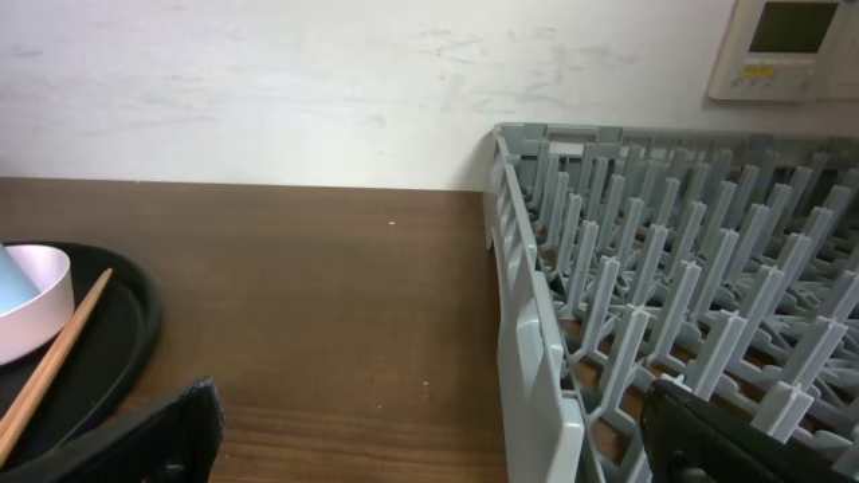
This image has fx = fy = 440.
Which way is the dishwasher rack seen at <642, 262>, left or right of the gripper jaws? Going by the photo, right.
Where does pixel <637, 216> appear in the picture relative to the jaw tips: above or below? Pixel <637, 216> appears above the jaw tips in the picture.
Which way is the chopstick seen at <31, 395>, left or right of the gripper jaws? Going by the photo, left.
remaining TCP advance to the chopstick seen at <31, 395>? Still 14.0cm.
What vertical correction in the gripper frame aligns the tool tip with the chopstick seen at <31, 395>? Move 13.7cm down.
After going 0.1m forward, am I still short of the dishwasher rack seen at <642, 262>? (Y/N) Y
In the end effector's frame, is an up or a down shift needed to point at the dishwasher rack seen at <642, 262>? Move the gripper down.
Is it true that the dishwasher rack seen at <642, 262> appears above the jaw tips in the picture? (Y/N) Y.
